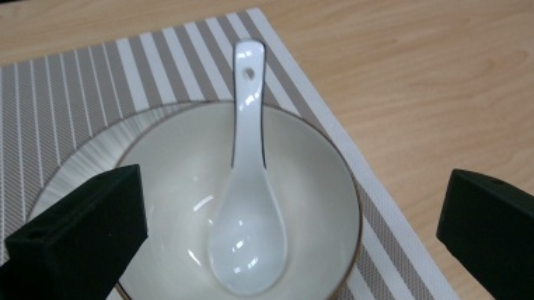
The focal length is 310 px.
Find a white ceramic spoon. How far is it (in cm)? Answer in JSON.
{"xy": [247, 236], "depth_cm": 16.9}
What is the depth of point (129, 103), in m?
0.26
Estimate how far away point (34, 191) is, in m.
0.21
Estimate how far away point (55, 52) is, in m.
0.29
